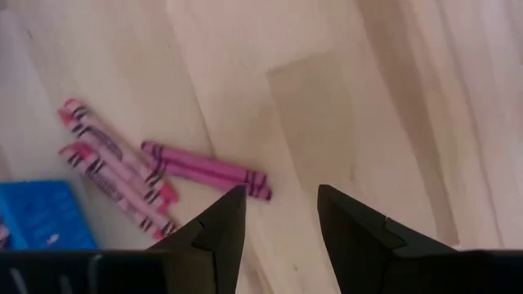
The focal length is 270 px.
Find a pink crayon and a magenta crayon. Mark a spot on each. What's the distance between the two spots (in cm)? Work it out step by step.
Pink crayon: at (78, 110), depth ≈ 16.3 cm
Magenta crayon: at (240, 175), depth ≈ 16.6 cm
Offset across the image ≈ 10.8 cm
Depth offset = 16.6 - 16.3 = 0.3 cm
Total distance = √(offset across the image² + depth offset²) = √(10.8² + 0.3²) = 10.8 cm
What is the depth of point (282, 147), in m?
0.171
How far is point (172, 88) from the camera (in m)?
0.167
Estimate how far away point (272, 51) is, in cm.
16.4
